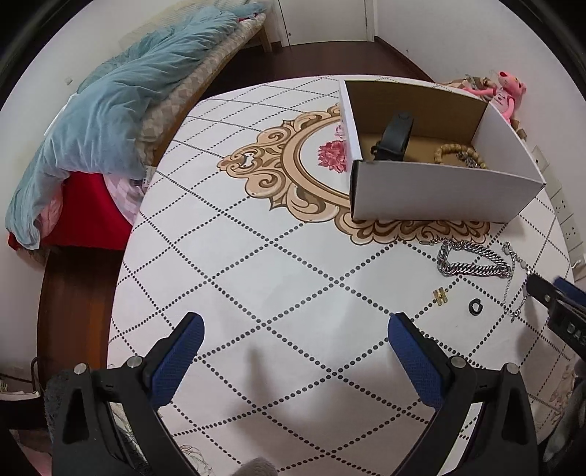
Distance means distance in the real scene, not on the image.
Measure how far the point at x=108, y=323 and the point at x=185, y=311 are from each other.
Around 927 mm.

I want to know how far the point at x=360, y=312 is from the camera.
Around 155 mm.

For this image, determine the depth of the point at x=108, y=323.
Around 693 mm.

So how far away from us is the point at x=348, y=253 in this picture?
Around 175 mm.

